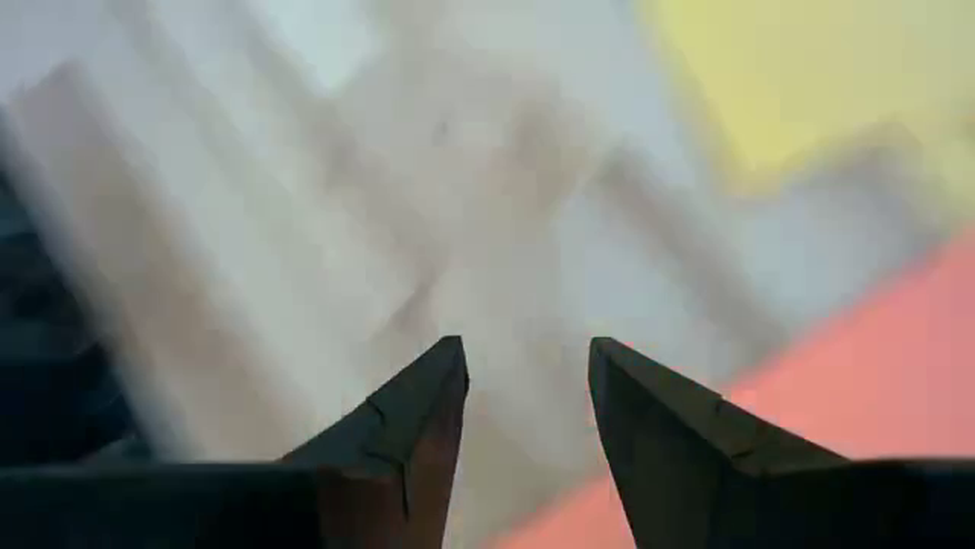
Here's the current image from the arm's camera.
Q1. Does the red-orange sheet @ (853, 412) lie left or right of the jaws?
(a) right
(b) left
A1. (a) right

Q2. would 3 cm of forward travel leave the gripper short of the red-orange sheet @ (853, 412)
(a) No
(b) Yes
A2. (b) Yes

